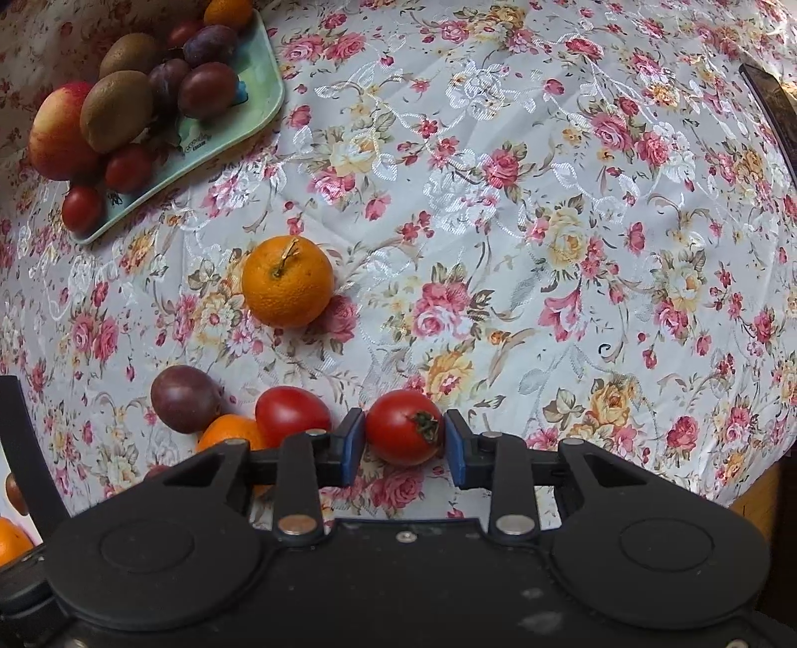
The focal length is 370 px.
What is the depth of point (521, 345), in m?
0.172
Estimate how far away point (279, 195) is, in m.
0.181
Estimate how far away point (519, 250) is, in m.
0.173
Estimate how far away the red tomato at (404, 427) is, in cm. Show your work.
True size ≈ 2.9 cm
Edge pixels: (404, 389), (404, 466)
Size in pixels = 466 − 389 = 77 px
Depth = focal length × true size / size in pixels = 370 × 2.9 / 77 = 13.9 cm
